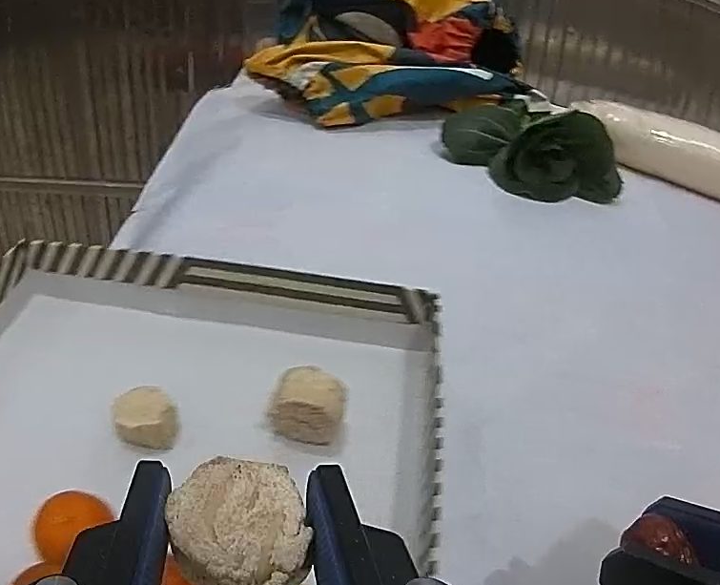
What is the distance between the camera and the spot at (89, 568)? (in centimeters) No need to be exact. roughly 8 cm
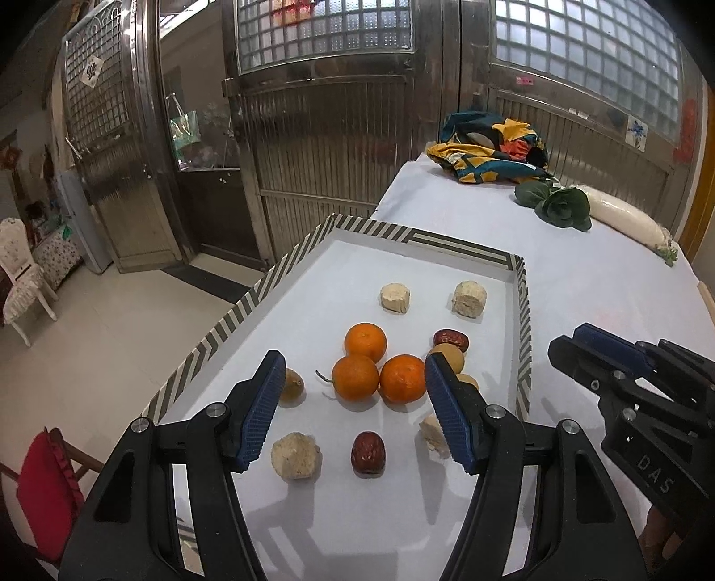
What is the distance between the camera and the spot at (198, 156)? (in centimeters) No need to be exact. roughly 136 cm
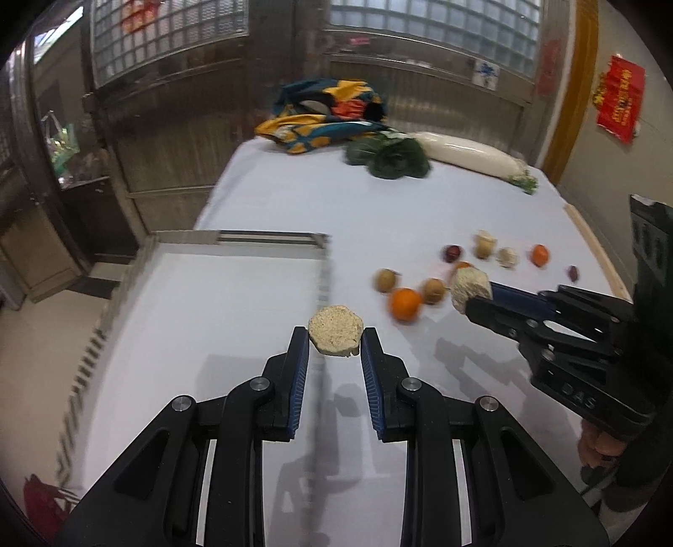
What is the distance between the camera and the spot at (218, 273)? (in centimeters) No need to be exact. roughly 27 cm
